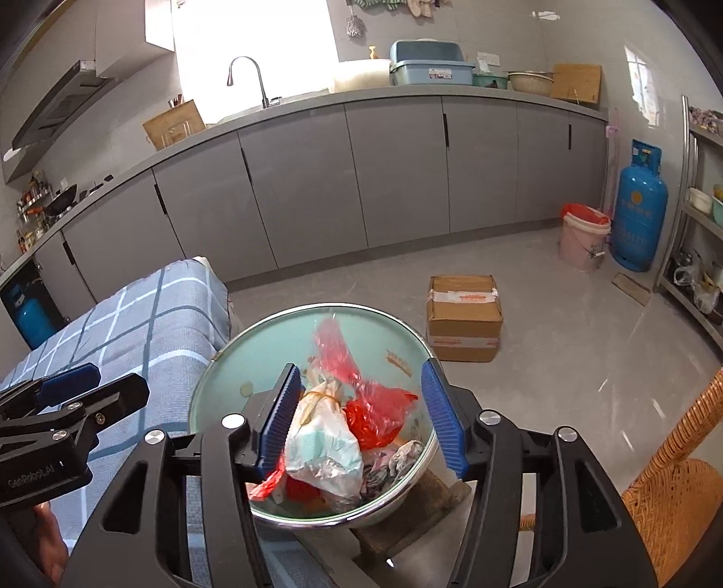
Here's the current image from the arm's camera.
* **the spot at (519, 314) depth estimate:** 0.89 m
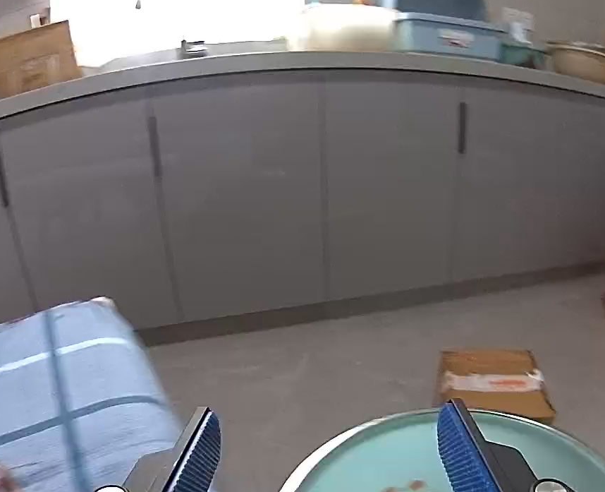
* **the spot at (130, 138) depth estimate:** 0.99 m
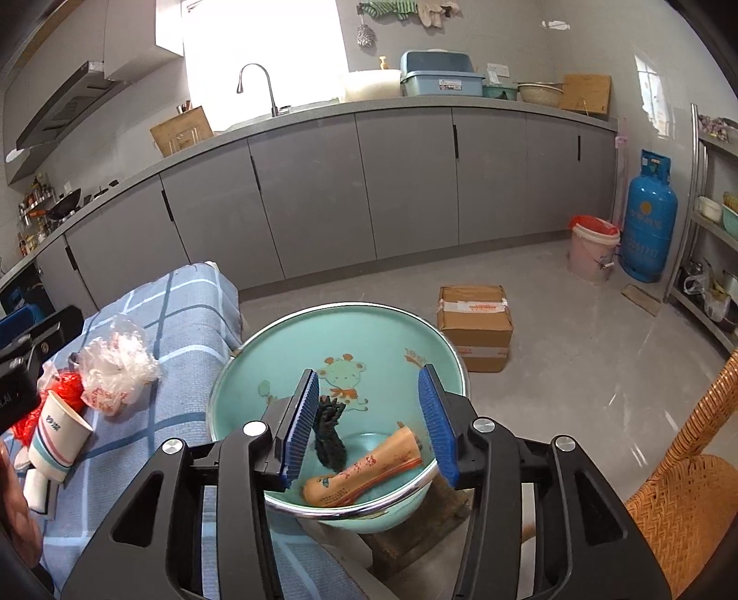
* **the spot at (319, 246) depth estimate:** 1.21 m
